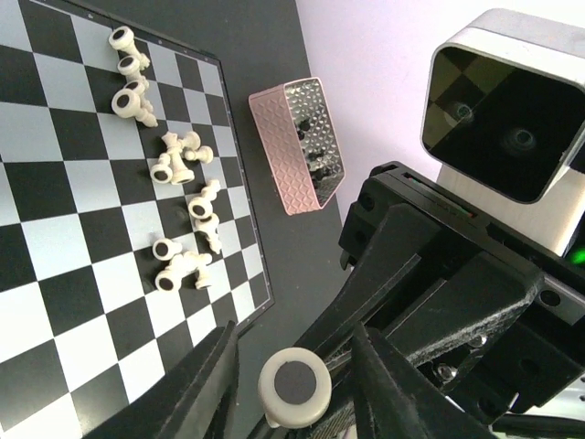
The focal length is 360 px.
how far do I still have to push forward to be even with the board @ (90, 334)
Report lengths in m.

0.085 m

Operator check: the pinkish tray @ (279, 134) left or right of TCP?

left

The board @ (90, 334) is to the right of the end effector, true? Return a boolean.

false

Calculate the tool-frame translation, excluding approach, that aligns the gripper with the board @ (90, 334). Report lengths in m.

left 0.121 m, down 0.077 m

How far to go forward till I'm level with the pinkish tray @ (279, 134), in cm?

38.8 cm

